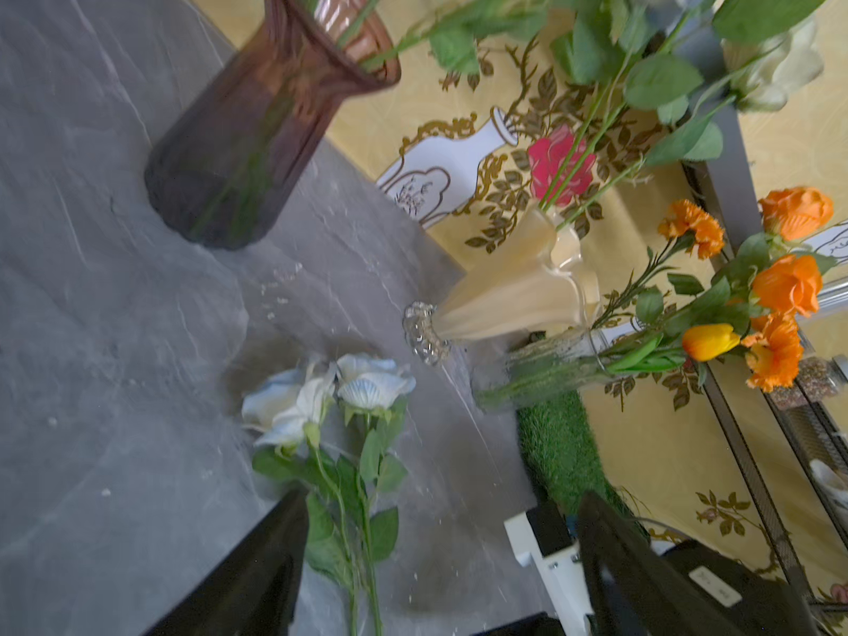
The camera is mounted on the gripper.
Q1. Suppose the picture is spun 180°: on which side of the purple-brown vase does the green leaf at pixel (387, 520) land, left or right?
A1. left

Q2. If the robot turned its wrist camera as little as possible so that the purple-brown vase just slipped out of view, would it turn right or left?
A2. right

